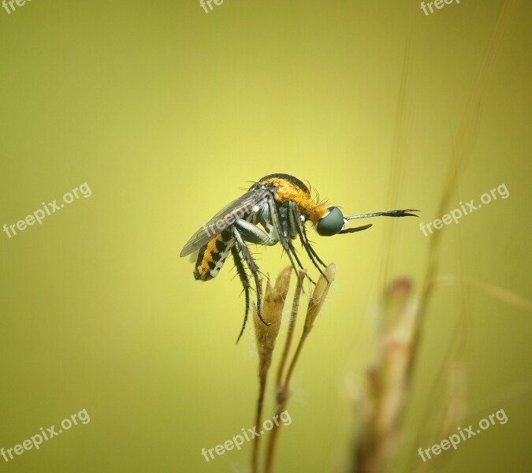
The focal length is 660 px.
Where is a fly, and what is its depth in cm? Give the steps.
Position in the image: (267, 229)
Endpoints: (180, 255), (414, 210)
Size in the image = √((414 − 180)² + (255 − 210)²) = 238 px
Real size ≈ 1.1 cm
Depth = focal length × real size / size in the image = 660 × 1.1 / 238 = 3.1 cm
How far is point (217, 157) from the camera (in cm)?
3.4
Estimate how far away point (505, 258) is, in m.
0.029
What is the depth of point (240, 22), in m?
0.034
